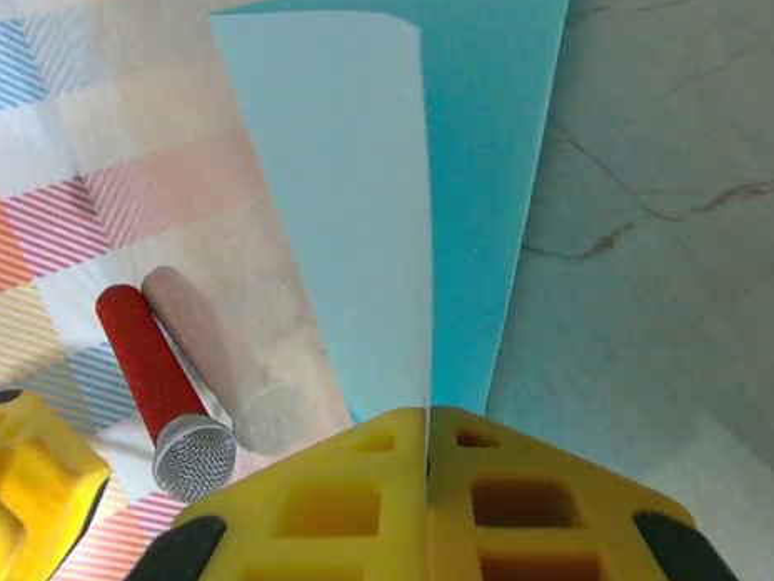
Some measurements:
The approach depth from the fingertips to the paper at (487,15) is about 2.1 cm.
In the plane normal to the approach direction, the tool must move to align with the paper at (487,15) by 0.8 cm right and 5.6 cm up.
